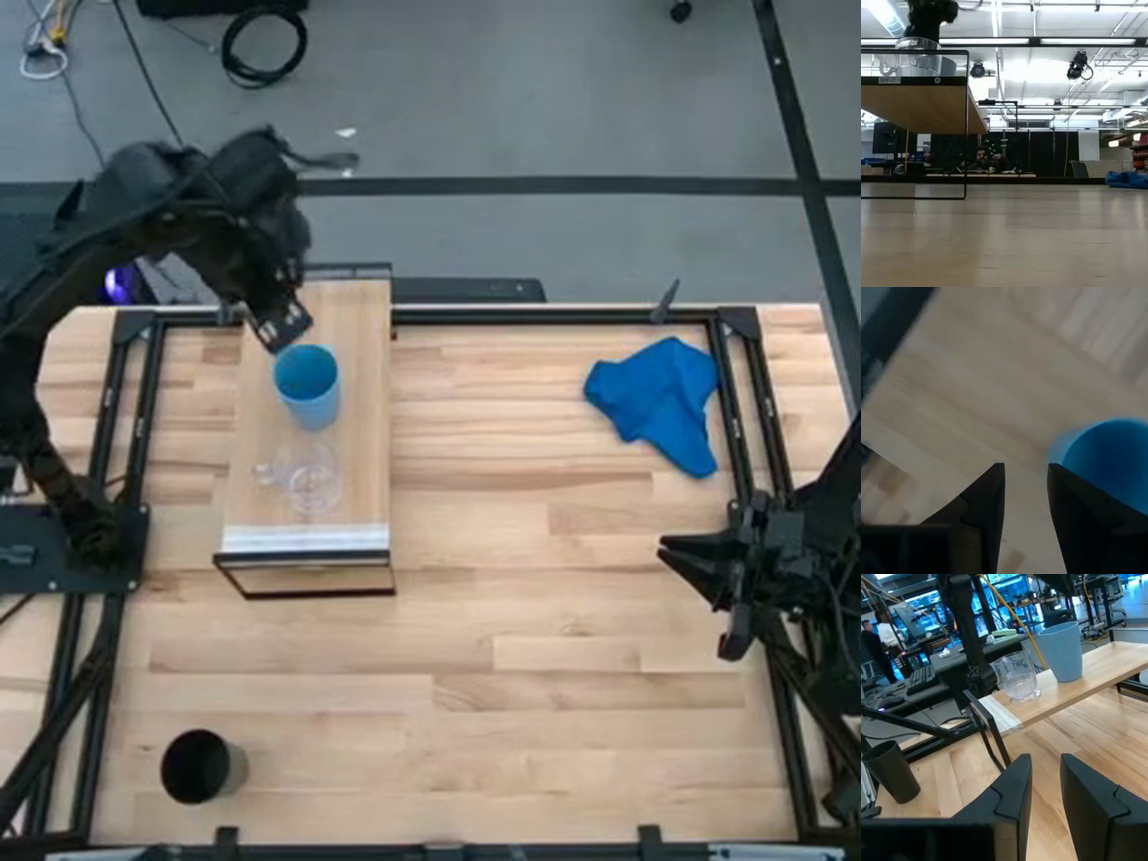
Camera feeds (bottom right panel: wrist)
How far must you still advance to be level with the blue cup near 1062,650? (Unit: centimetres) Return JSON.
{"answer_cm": 40.5}

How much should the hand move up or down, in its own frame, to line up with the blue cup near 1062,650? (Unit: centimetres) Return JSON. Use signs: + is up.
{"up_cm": 0.6}

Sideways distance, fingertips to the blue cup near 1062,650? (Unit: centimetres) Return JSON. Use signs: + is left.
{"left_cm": -5.8}

